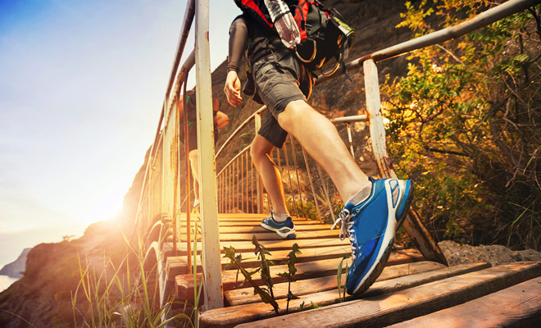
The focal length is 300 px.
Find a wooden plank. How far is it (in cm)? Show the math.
Pixel: (275, 270)
Edge pixels: (177, 287), (420, 255)
Apparent size = √((420 - 177)² + (287 - 255)²) = 245 px
Physical size ≈ 73.6 cm
Depth = focal length · physical size / apparent size = 300 · 73.6 / 245 = 90.1 cm
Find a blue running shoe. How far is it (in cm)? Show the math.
Pixel: (374, 230)
Edge pixels: (349, 293), (393, 179)
Apparent size = √((393 - 349)² + (293 - 179)²) = 122 px
Physical size ≈ 28.6 cm
Depth = focal length · physical size / apparent size = 300 · 28.6 / 122 = 70.3 cm
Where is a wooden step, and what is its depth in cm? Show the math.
Pixel: (334, 295)
Edge pixels: (215, 317), (488, 266)
Apparent size = √((488 - 215)² + (317 - 266)²) = 278 px
Physical size ≈ 68.4 cm
Depth = focal length · physical size / apparent size = 300 · 68.4 / 278 = 73.8 cm
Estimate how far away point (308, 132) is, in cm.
85.2
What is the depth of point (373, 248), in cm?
67.7
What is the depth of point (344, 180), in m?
0.78
